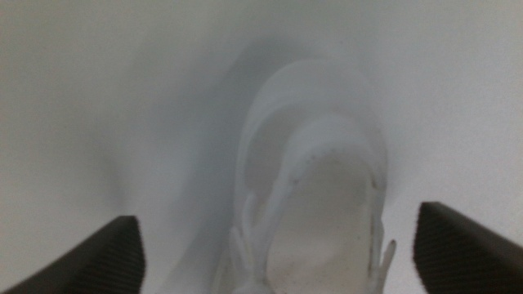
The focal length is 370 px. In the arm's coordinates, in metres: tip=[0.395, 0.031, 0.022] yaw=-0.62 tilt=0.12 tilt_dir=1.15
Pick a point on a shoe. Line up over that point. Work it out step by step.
Shoe: at (315, 205)
Going straight down, the gripper lands at: (276, 216)
Offset right in the picture ≈ 0.014 m
Offset up in the picture ≈ 0.004 m
Picture right, in the arm's axes = (cos(yaw), sin(yaw)) = (cos(-0.62), sin(-0.62)) = (0.814, -0.581)
Picture up, in the arm's axes = (-sin(yaw), cos(yaw)) = (0.581, 0.814)
Move = offset right × picture right + offset up × picture up = 0.014 × (0.814, -0.581) + 0.004 × (0.581, 0.814) = (0.014, -0.005) m
Goal = tip + move = (0.395, 0.031) + (0.014, -0.005) = (0.409, 0.026) m
Length of the move = √(0.014² + (-0.005)²) = 0.015 m
Lined up already (within 0.02 m)? 0.015 < 0.02, so yes
